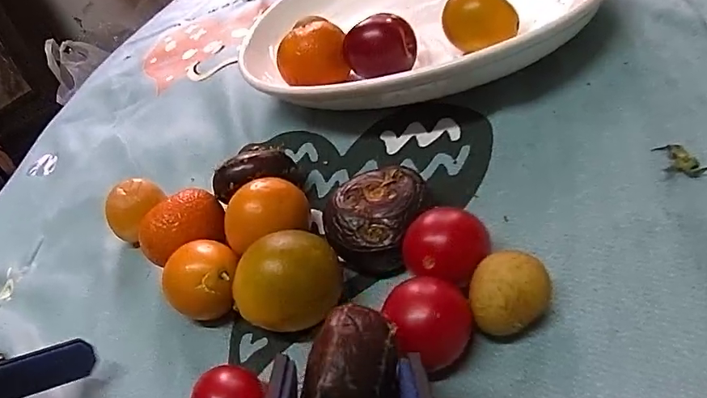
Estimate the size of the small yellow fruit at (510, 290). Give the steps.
True size ≈ 2.6 cm
Edges: (510, 251), (510, 336)
Size in the image = 336 − 251 = 85 px
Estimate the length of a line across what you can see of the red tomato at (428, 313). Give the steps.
True size ≈ 2.8 cm
Edges: (411, 279), (452, 363)
Size in the image = √((452 − 411)² + (363 − 279)²) = 93 px
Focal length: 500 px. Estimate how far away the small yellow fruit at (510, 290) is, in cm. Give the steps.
Depth = focal length × true size ÷ size in the image = 500 × 2.6 ÷ 85 = 15.3 cm
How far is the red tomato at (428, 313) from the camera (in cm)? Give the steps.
Depth = focal length × true size ÷ size in the image = 500 × 2.8 ÷ 93 = 15.1 cm
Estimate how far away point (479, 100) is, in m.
0.239
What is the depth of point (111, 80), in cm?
49.0
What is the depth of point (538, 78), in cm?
23.2
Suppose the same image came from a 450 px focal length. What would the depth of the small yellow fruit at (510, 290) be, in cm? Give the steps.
Depth = focal length × true size ÷ size in the image = 450 × 2.6 ÷ 85 = 13.8 cm
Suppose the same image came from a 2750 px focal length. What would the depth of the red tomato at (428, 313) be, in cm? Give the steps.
Depth = focal length × true size ÷ size in the image = 2750 × 2.8 ÷ 93 = 82.8 cm
